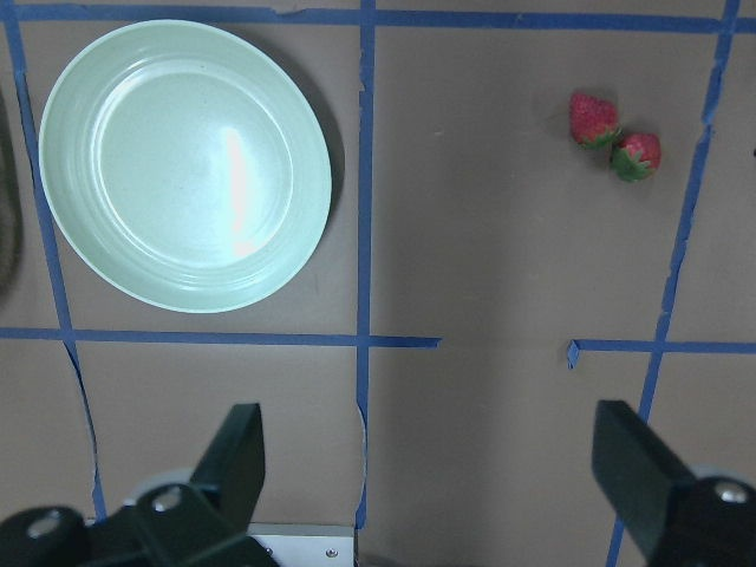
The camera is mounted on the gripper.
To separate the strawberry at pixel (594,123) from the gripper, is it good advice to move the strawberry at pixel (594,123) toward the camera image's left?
No.
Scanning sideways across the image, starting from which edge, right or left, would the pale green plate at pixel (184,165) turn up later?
Right.
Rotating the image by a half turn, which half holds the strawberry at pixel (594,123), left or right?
Left.
